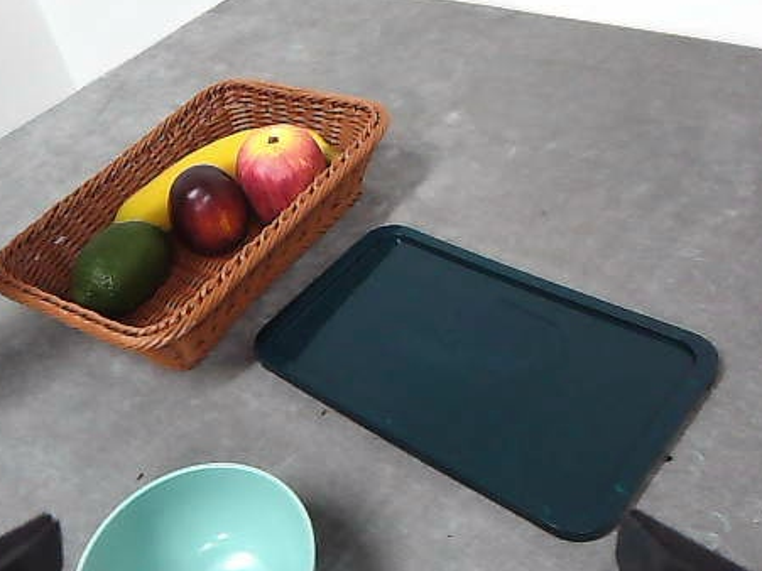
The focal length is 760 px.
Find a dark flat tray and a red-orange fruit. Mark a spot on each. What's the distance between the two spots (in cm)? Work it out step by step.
Dark flat tray: pixel (487, 375), depth ~ 47.9 cm
Red-orange fruit: pixel (279, 169), depth ~ 56.8 cm
Difference in the image plane ~ 20.5 cm
Depth difference = 56.8 - 47.9 = 8.9 cm
Straight-line distance = sqrt(difference in the image plane**2 + depth difference**2) = sqrt(20.5**2 + 8.9**2) = 22.3 cm
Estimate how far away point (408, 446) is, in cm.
45.3
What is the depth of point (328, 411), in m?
0.487
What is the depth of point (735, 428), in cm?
42.6
